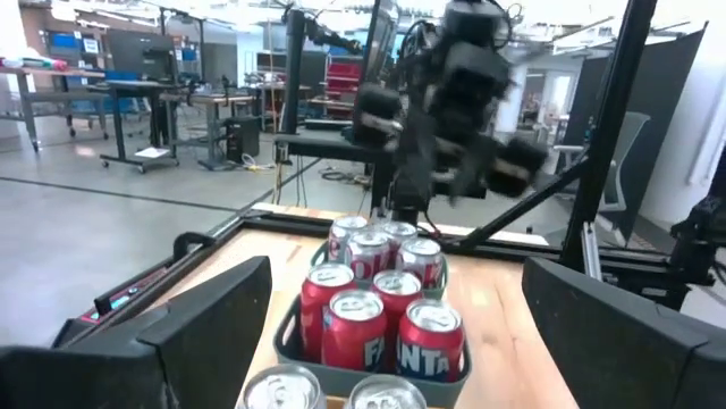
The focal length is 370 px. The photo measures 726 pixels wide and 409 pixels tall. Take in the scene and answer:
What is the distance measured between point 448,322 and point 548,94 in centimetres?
481.7

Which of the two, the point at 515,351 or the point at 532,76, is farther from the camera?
the point at 532,76

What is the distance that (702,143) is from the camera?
332.4cm

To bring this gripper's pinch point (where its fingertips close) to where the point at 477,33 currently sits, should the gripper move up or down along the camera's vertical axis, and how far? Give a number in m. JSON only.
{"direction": "up", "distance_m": 0.189}

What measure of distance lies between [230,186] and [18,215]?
1722 millimetres

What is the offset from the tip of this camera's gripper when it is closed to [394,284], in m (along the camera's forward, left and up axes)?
(0.309, -0.022, -0.068)

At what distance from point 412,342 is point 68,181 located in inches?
181.40

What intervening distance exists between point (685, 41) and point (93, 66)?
6.206 m

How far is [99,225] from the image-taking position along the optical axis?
282.2 centimetres

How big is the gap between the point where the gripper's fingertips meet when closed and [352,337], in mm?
261

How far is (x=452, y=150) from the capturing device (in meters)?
0.353

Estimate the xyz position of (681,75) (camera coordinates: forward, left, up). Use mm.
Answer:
(2800, -2424, 1019)

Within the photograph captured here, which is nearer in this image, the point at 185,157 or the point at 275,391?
the point at 275,391

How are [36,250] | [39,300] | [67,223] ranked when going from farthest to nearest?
[67,223] > [36,250] > [39,300]

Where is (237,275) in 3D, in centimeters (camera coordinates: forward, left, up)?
(8.9, 3.1, -1.6)

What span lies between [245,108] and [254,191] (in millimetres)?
1708

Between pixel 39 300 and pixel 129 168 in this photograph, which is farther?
pixel 129 168

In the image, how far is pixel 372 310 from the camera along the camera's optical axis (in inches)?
14.42

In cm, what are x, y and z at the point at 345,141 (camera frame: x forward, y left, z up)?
(125.3, 7.1, 22.6)

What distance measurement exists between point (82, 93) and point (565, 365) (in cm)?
573.4

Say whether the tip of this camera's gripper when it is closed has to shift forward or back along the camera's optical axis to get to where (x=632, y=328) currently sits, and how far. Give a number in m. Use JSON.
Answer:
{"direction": "back", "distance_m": 0.041}

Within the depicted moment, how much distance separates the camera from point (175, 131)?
4634 millimetres

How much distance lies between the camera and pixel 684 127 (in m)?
3.458

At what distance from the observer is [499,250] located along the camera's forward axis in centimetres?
79.2

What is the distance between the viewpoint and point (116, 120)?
13.877ft

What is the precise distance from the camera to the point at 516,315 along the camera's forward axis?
59.5 centimetres

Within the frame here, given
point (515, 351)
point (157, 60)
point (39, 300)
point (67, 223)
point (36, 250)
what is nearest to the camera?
point (515, 351)
